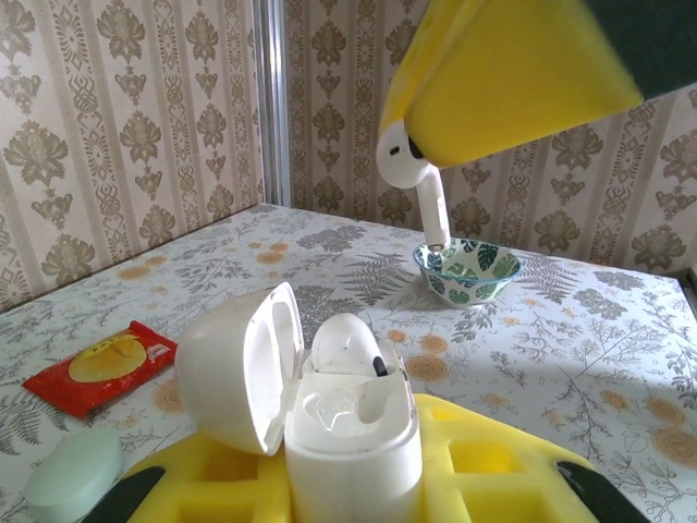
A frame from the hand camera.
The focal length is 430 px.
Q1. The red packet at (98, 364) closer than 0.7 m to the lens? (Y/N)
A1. Y

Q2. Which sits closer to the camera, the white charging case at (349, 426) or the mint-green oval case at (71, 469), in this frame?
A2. The white charging case

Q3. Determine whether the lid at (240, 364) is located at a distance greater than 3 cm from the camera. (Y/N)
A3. Y

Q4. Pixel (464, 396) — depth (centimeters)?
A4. 36.7 cm

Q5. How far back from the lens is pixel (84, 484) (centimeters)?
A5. 25.7 cm

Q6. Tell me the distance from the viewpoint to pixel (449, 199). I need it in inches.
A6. 29.3 in

